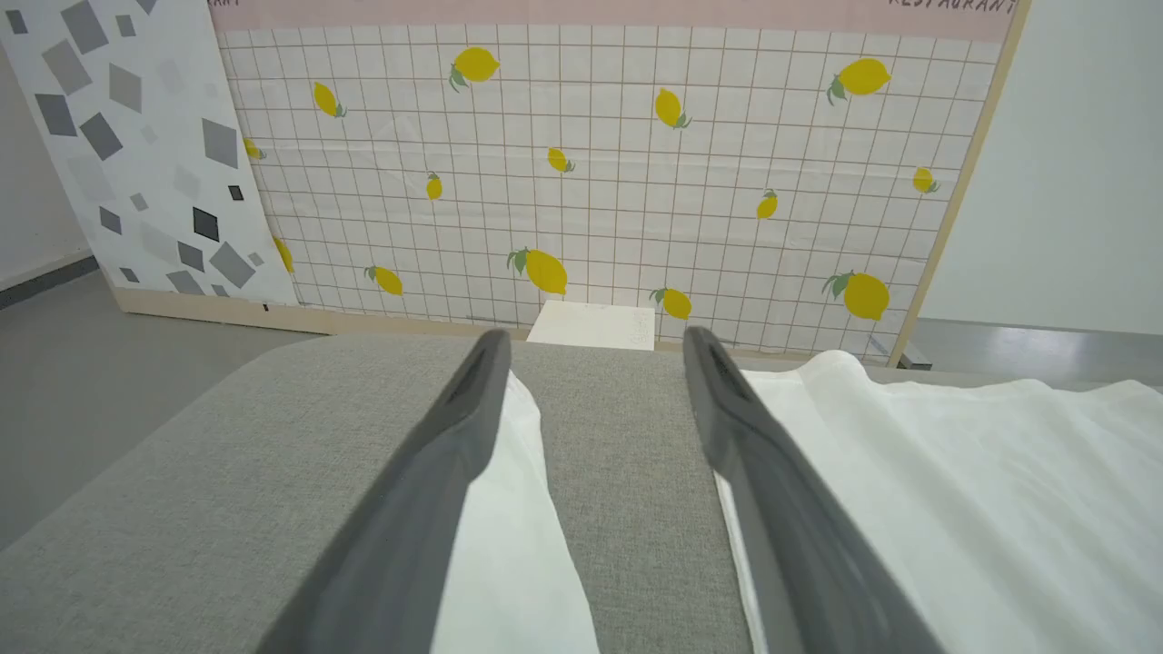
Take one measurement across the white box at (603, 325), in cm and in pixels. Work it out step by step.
True size ≈ 22.3 cm
Endpoints: (536, 320), (654, 330)
Apparent size = √((654 − 536)² + (330 − 320)²) = 118 px
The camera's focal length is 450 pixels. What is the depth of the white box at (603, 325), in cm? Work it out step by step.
Depth = focal length × true size / apparent size = 450 × 22.3 / 118 = 85.0 cm
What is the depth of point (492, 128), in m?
0.771
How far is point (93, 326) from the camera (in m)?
1.113
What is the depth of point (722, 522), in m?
0.212
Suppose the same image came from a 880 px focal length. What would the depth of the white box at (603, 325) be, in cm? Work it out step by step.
Depth = focal length × true size / apparent size = 880 × 22.3 / 118 = 166.3 cm
